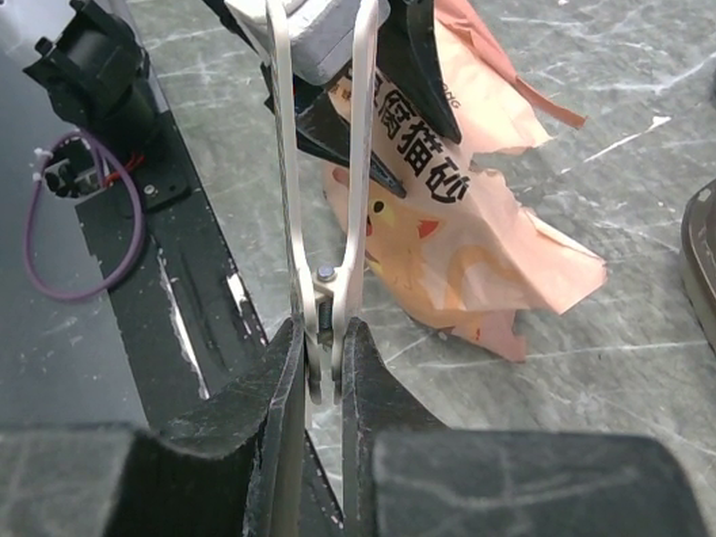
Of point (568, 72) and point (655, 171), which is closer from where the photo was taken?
point (655, 171)

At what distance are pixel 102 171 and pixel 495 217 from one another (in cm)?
42.6

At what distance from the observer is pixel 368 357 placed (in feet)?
0.37

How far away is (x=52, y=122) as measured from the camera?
586mm

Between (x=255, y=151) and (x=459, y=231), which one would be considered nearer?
(x=459, y=231)

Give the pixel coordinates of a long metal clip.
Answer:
(288, 147)

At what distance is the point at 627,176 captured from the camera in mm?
485

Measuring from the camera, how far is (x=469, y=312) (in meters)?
0.34

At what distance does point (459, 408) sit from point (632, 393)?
0.436 feet

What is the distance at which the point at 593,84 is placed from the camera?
52.9 centimetres

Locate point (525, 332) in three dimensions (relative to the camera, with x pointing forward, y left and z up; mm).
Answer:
(440, -137, -53)

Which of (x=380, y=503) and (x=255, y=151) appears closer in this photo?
(x=380, y=503)

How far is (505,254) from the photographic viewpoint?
0.958 feet

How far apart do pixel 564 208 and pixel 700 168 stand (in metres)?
0.13

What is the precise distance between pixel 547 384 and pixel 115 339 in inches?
14.63

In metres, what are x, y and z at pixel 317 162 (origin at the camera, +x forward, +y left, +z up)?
(0.529, 0.040, 0.106)

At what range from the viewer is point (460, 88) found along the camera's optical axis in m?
0.34

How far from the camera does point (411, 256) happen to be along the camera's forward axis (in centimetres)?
36.6

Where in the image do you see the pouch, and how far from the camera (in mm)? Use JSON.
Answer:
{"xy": [486, 243], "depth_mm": 299}
